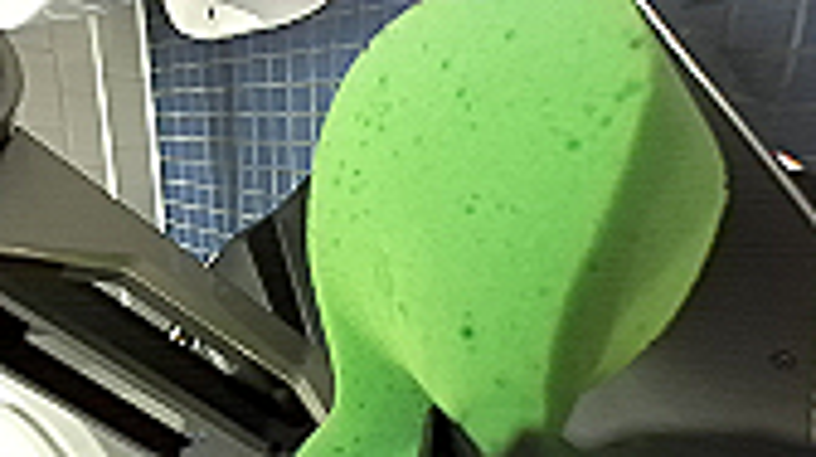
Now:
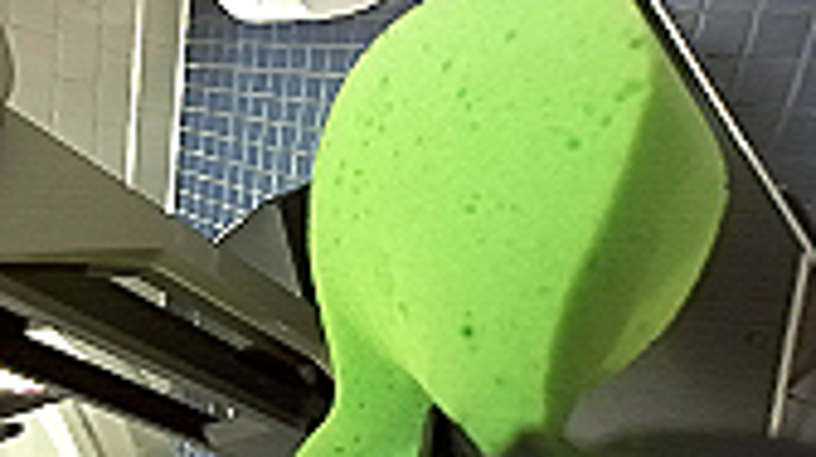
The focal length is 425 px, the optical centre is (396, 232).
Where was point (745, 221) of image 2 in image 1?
[749, 218]
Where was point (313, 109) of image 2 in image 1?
[283, 123]
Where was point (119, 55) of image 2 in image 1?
[83, 96]
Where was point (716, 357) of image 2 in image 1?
[734, 382]
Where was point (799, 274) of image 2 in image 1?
out of view
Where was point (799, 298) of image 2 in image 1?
out of view
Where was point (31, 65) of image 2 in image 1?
out of view
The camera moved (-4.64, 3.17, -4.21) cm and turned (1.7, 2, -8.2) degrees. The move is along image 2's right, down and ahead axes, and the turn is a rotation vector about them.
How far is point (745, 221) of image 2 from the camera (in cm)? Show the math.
In image 1: (749, 218)
Lens distortion: small
Without the rotation = (749, 218) rotated by (-1.7, -2, 8.2) degrees = (723, 279)
Shift in y = 279 − 221 = 58 px
Pixels from centre = 279 − 232 = 47 px
Depth = (focal length × move down − pixels from centre × move ahead) ÷ shift = (425 × 3.17 − 47 × (-4.21)) ÷ 58 = (1347.25 − (-197.87)) ÷ 58 = 1545.12 ÷ 58 = 26.6 cm
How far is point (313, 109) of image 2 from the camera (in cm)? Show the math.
In image 1: (283, 123)
Lens distortion: small
Without the rotation = (283, 123) rotated by (-1.7, -2, 8.2) degrees = (284, 119)
Shift in x = 284 − 313 = -29 px
Pixels from centre = 284 − 396 = -112 px
Depth = (focal length × move right − pixels from centre × move ahead) ÷ shift = (425 × (-4.64) − (-112) × (-4.21)) ÷ (-29) = (-1972 − 471.52) ÷ (-29) = -2443.52 ÷ (-29) = 84.3 cm
